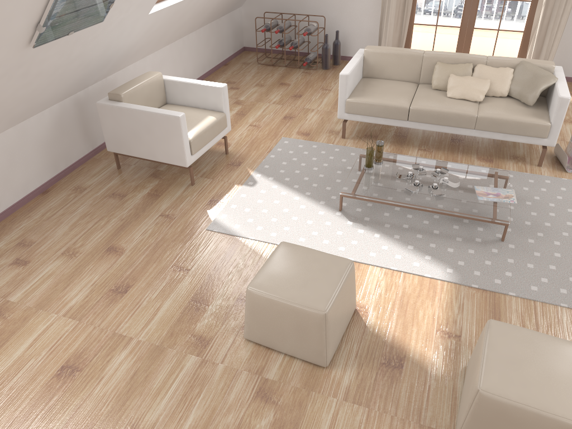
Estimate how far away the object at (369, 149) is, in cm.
381.5
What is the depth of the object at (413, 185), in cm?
364.4
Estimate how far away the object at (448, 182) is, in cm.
368.2
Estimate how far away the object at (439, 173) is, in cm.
381.2
